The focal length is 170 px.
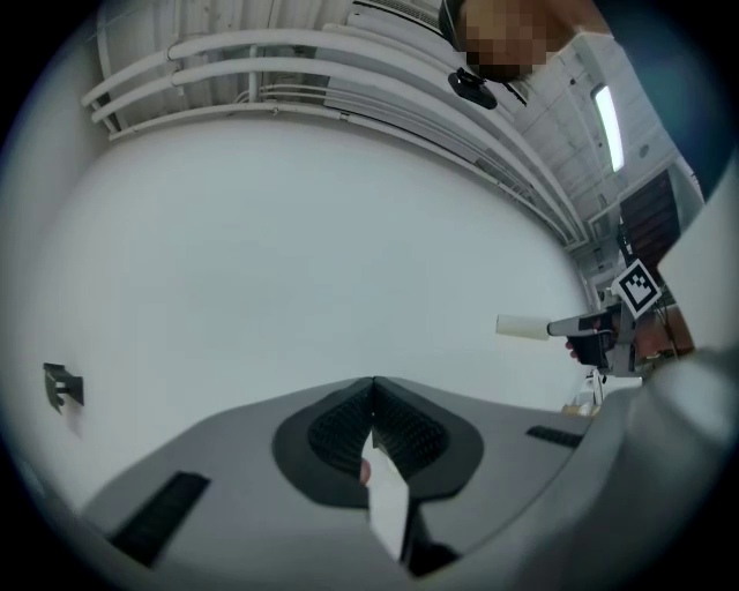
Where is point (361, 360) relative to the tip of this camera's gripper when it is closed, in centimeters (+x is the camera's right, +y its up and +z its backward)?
(-3.1, -12.3, -31.2)

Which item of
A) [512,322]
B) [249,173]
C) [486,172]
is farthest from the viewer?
[486,172]

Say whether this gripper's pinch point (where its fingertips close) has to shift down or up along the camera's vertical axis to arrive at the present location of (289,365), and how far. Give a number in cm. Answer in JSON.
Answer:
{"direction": "down", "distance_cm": 11.8}

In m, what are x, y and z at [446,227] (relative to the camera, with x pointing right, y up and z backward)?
(0.346, 0.293, -0.735)

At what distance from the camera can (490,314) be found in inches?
25.41

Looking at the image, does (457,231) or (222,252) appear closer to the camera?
(222,252)

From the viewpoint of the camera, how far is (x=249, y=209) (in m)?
0.453

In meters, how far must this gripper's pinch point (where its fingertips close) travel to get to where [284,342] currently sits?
0.347

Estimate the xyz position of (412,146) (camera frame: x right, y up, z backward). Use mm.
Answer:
(296, 1034, -997)

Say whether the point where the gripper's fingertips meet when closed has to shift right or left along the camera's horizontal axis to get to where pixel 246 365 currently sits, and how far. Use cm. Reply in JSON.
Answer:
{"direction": "left", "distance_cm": 29.2}

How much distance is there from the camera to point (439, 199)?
0.813m

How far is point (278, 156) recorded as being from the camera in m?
0.570

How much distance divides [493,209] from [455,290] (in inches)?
37.75

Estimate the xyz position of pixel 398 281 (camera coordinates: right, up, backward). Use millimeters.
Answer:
(88, 33, -540)

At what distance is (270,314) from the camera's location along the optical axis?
0.385 meters

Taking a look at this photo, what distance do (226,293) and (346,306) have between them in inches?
12.36

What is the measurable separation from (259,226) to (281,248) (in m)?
0.108

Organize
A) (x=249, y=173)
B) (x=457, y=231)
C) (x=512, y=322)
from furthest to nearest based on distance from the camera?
(x=457, y=231) > (x=249, y=173) > (x=512, y=322)

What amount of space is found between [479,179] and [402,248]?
1.353 meters

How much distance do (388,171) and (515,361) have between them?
1.085m

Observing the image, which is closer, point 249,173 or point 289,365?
point 289,365

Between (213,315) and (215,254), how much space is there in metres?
0.173

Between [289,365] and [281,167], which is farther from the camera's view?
[281,167]

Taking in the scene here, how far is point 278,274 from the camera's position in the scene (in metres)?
0.424

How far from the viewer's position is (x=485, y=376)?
0.534 meters

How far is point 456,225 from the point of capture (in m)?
0.776

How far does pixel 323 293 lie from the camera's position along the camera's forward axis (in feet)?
1.470
